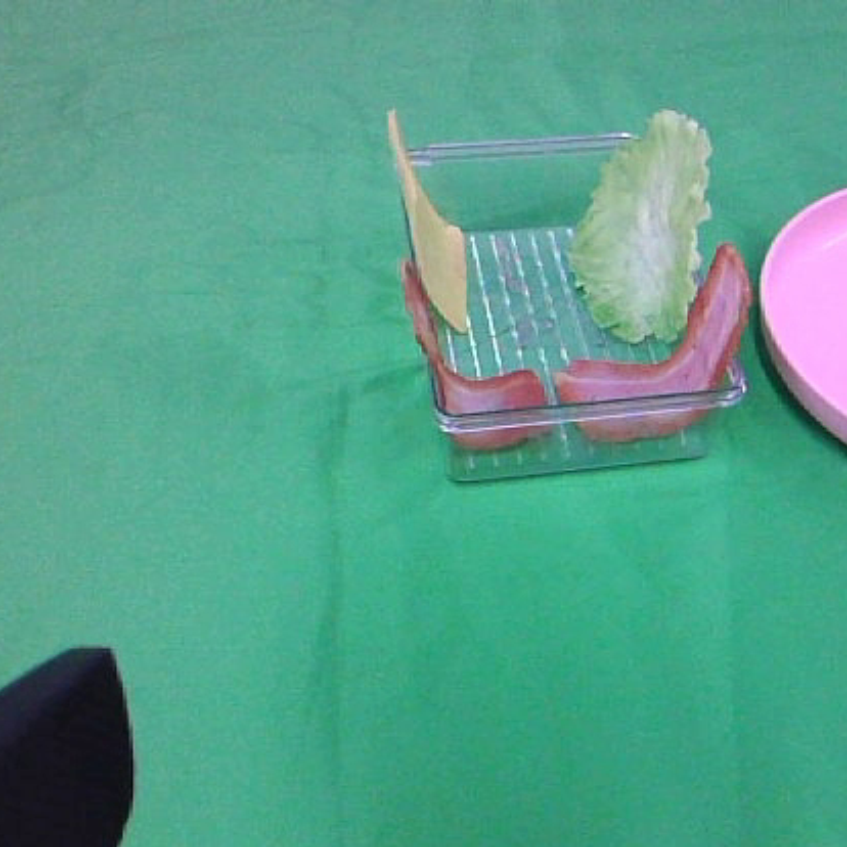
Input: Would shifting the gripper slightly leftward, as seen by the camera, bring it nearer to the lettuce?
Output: No.
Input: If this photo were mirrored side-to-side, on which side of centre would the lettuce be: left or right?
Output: Left.
